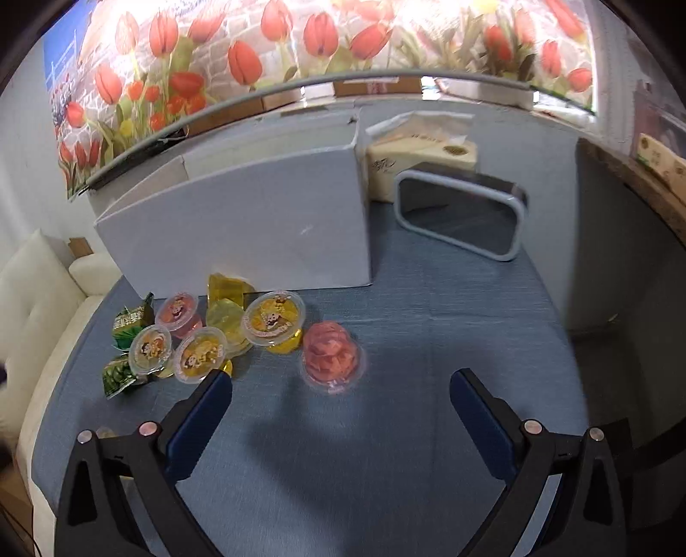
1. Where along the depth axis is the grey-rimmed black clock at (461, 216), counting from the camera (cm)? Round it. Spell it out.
twenty-two centimetres
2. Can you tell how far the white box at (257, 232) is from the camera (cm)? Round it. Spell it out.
nineteen centimetres
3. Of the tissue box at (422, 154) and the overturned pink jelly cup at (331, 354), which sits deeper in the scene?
the tissue box
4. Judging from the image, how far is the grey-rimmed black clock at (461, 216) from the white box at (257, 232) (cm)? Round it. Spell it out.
eighteen centimetres
